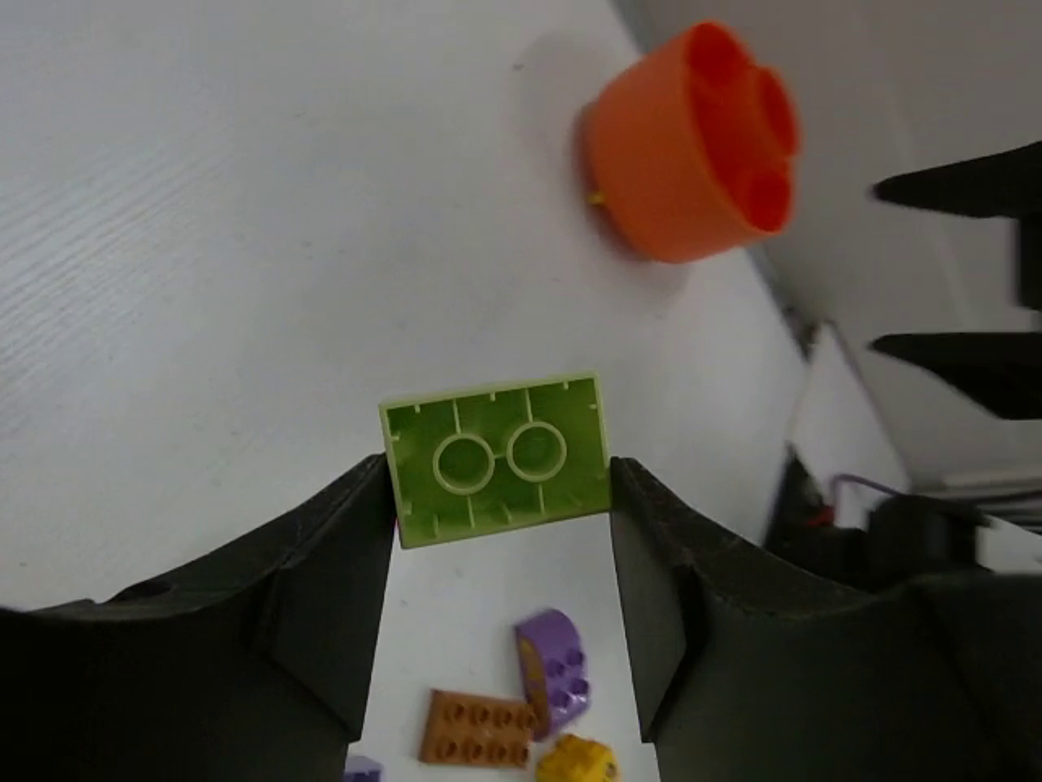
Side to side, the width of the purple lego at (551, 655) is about 35 millimeters.
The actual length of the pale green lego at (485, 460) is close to 47 millimeters.
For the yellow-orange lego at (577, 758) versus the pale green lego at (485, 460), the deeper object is the yellow-orange lego.
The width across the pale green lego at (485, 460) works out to 31 millimeters.
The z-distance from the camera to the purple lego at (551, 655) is 336 millimeters.
